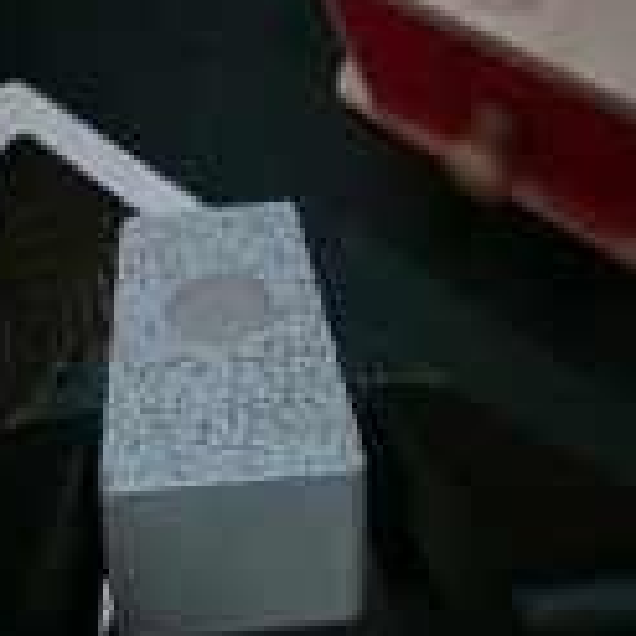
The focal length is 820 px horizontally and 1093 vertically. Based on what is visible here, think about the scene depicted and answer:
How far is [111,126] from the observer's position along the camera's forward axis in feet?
1.235

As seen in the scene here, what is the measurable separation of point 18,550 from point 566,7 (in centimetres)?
17.2

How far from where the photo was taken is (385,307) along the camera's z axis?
326 mm

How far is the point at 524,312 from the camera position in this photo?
312mm

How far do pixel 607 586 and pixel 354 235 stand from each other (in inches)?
10.21

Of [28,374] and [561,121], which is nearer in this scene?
[561,121]

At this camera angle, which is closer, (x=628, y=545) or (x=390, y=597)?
(x=628, y=545)

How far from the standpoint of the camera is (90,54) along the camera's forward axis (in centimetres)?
38.8

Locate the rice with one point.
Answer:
[219,395]

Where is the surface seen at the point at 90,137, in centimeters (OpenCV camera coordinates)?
(-10.7, -6.4, 36.9)

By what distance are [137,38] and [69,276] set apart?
94 mm

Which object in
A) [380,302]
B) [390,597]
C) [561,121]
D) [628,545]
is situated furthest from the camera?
[380,302]

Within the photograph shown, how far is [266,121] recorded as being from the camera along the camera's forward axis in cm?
35.4

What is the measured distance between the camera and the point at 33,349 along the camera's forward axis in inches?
14.03

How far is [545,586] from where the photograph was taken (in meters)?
0.079

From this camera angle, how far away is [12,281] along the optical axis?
36.7 cm

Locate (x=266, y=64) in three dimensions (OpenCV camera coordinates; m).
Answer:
(-0.023, -0.084, 0.359)
